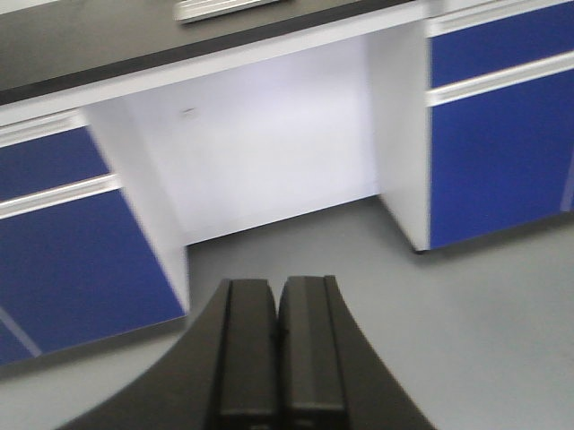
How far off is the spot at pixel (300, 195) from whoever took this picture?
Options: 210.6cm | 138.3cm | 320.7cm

138.3cm

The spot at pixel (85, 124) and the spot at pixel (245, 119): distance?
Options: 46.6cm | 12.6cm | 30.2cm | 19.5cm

46.6cm

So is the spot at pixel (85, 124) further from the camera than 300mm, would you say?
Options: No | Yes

Yes

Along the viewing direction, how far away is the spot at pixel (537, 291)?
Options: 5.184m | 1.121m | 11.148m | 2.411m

1.121m

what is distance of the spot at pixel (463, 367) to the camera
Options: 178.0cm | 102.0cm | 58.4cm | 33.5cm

102.0cm

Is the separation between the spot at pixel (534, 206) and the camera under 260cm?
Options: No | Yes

Yes

